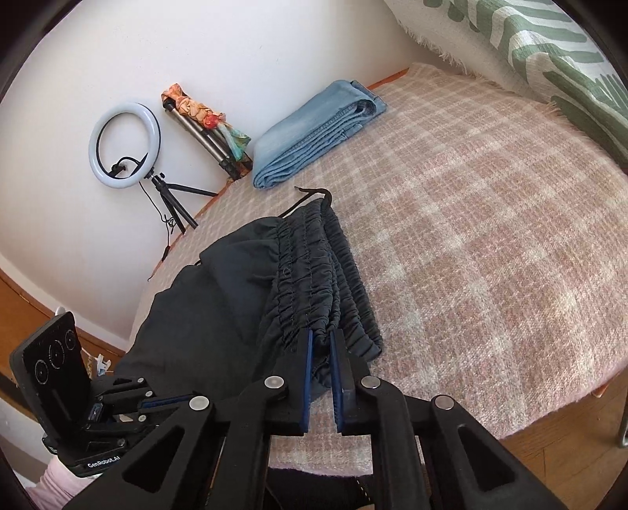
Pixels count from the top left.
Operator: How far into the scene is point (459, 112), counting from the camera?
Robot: 0.212 metres
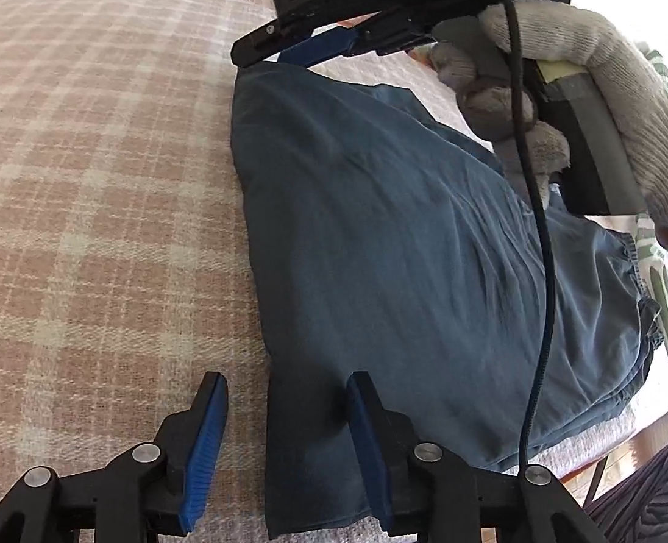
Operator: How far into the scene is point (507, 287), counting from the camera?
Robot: 0.211 metres
